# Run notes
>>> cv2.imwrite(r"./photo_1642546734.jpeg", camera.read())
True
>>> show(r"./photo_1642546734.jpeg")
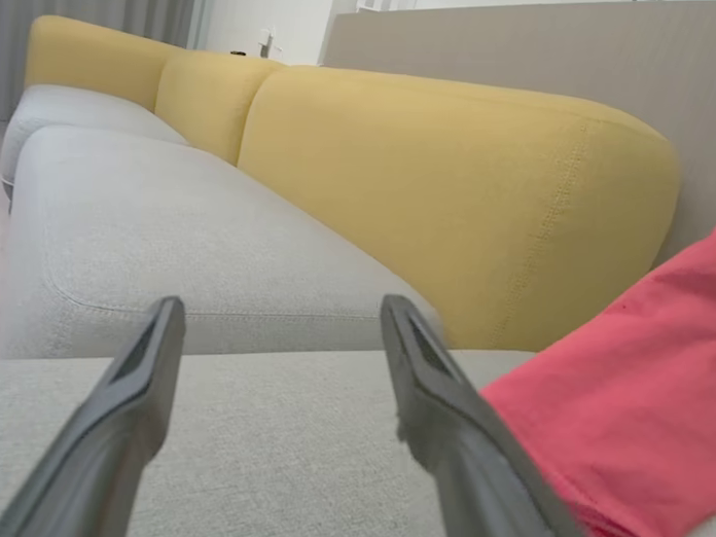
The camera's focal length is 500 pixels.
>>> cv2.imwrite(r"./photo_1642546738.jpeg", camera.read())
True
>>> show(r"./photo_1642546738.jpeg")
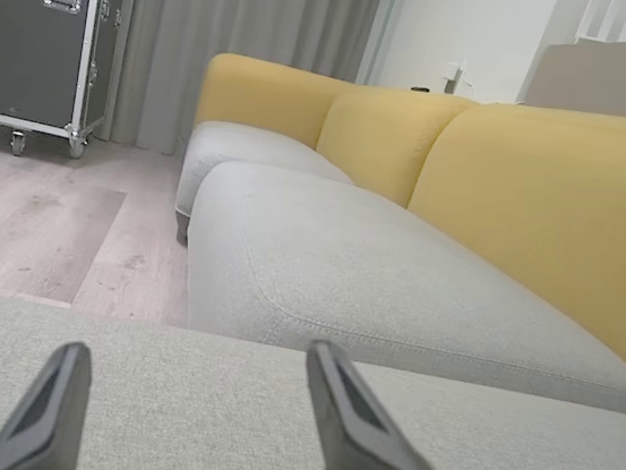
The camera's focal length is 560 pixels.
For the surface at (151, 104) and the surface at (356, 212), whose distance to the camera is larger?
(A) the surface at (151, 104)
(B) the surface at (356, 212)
(A)
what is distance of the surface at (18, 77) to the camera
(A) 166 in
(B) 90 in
(B)
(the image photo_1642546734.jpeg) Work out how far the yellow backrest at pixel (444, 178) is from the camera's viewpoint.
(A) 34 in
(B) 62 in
(A)
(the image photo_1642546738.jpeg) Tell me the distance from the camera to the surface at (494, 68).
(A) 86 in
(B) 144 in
(A)
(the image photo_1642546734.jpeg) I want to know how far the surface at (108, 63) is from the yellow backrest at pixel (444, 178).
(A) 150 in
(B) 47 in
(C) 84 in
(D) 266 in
(C)
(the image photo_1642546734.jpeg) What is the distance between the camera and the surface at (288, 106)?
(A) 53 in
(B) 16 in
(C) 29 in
(A)
